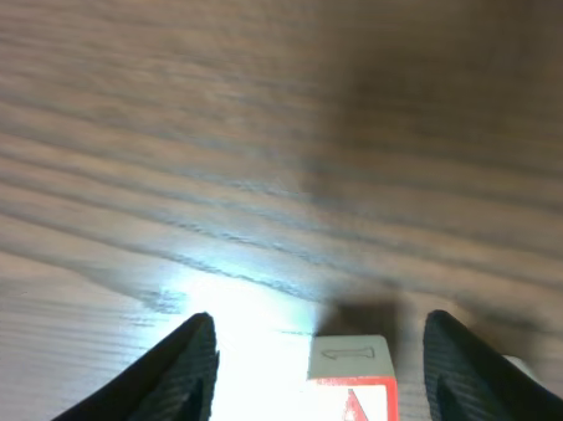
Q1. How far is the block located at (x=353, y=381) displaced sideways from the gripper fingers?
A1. Right 0.013 m.

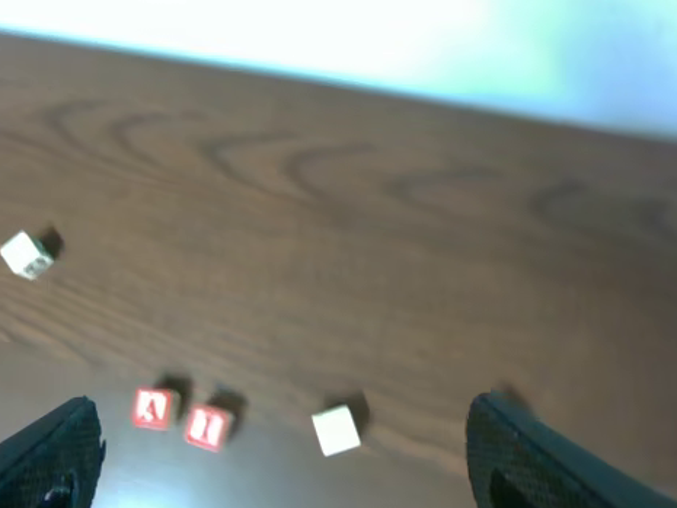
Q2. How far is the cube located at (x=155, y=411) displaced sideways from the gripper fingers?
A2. Left 0.105 m.

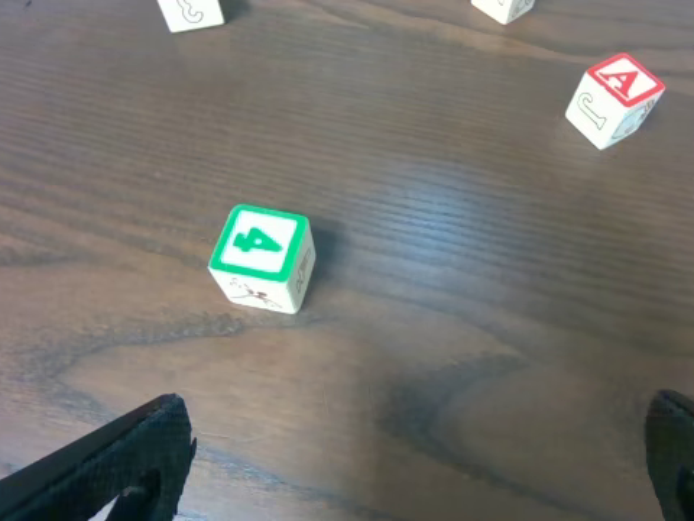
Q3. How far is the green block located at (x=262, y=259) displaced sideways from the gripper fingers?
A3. Left 0.054 m.

